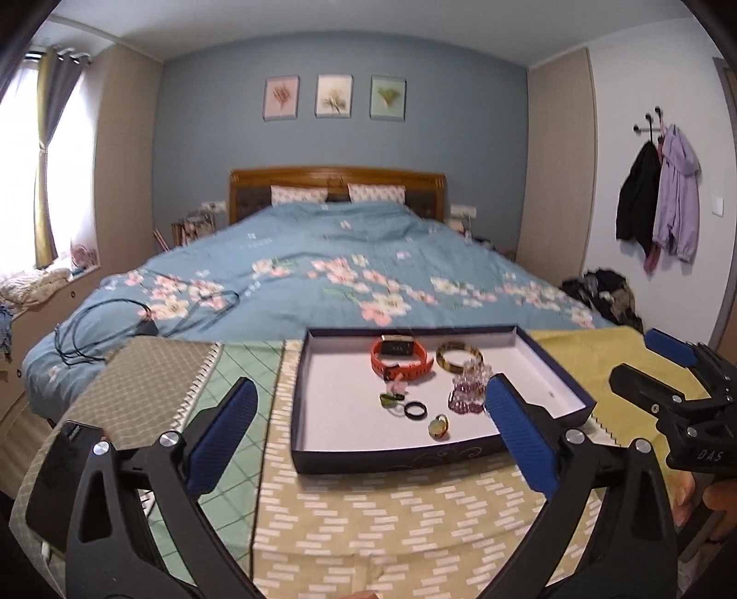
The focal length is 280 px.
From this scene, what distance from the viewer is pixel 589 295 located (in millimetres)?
1332

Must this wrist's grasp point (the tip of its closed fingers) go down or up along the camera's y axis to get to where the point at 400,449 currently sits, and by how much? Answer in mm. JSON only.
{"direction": "down", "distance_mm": 73}

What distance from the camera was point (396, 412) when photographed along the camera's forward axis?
25.8 cm

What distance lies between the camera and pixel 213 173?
80.93 inches

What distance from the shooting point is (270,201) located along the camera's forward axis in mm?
2089

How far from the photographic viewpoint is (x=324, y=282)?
0.681m

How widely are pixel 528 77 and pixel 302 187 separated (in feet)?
8.211

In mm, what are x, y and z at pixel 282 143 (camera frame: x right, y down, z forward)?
(-741, -1282, 2032)

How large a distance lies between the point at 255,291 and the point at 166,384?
1.394 ft

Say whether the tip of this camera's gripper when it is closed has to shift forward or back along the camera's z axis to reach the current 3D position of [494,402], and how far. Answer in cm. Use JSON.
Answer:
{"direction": "back", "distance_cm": 2.9}

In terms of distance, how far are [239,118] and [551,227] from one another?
2827 millimetres

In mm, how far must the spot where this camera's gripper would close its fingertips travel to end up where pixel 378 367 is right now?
182

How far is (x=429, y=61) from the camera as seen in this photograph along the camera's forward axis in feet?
5.992

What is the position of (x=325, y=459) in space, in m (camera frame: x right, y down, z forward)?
(-0.033, 0.115, 0.177)

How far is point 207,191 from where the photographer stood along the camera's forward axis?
2.106 metres

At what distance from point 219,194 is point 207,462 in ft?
8.591

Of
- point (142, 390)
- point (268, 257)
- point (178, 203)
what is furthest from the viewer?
point (178, 203)

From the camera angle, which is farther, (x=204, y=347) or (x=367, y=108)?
(x=367, y=108)

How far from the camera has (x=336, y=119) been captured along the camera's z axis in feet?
6.551

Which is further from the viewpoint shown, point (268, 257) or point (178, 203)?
point (178, 203)

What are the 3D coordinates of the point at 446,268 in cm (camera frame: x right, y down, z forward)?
(29.5, -11.5, 108.8)

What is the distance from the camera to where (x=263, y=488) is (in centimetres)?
16.5

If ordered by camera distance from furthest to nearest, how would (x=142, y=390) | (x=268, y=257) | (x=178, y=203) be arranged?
(x=178, y=203) → (x=268, y=257) → (x=142, y=390)

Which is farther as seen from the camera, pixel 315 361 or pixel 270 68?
pixel 270 68

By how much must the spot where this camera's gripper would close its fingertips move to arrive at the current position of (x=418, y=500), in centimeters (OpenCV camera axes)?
(3.5, 11.4, 3.8)

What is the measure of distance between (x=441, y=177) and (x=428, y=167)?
0.144 meters

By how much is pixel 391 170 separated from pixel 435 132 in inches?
21.32
